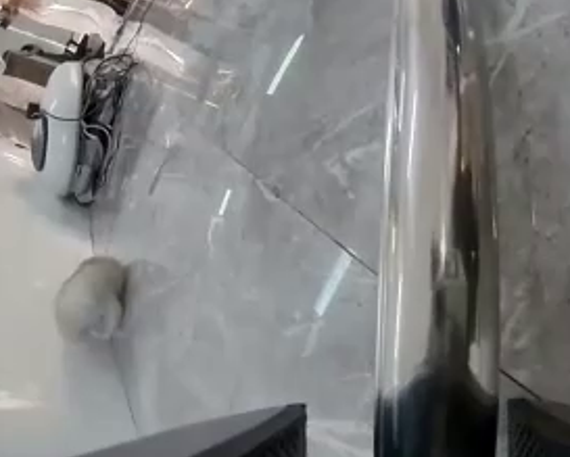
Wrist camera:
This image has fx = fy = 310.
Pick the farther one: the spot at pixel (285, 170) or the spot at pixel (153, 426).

The spot at pixel (153, 426).

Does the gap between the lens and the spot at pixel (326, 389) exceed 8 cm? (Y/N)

Y.

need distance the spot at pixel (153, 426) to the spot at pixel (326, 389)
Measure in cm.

~31.7 cm.

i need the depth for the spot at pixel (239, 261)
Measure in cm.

~23.2 cm.

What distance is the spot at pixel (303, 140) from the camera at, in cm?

~19.7 cm.

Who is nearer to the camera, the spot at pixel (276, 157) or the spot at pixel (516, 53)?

The spot at pixel (516, 53).

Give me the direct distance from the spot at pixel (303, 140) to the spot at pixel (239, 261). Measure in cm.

~9.4 cm.

